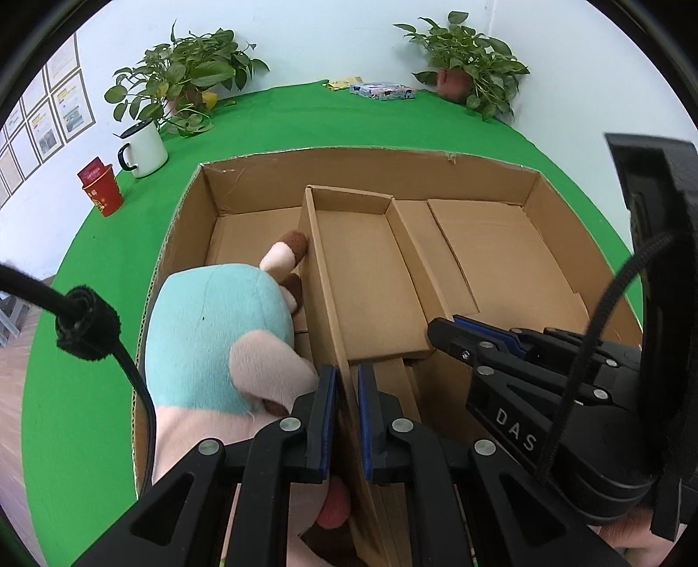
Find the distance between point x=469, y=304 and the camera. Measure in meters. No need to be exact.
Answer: 0.24 meters
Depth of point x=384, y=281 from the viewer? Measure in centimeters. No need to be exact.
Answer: 18 centimeters
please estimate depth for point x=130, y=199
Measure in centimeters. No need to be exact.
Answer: 34 centimeters
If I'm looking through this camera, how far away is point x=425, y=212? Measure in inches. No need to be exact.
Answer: 12 inches
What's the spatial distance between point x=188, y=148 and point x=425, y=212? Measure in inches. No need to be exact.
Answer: 20 inches
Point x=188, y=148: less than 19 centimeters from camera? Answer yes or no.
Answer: no
